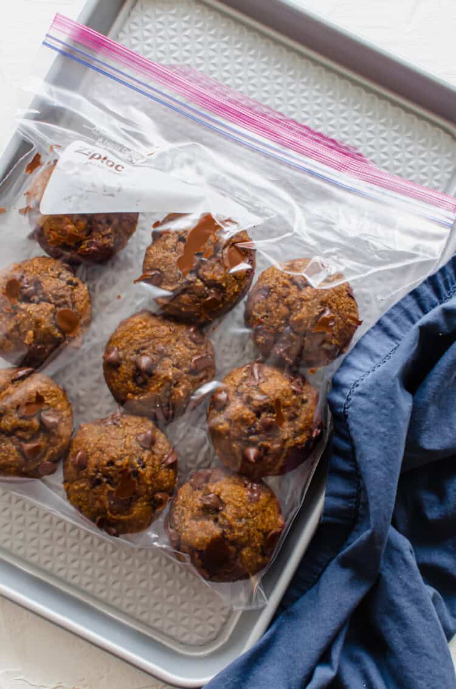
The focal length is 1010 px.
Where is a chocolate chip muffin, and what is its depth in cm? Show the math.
Pixel: (120, 473)
Edges: (118, 534), (121, 414)
Apparent span = √((121 - 118)² + (534 - 414)²) = 120 px
Actual span ≈ 7.1 cm
Depth = focal length × actual span / apparent span = 1010 × 7.1 / 120 = 59.8 cm
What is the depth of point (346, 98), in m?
0.69
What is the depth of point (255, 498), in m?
0.60
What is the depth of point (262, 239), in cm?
62.1
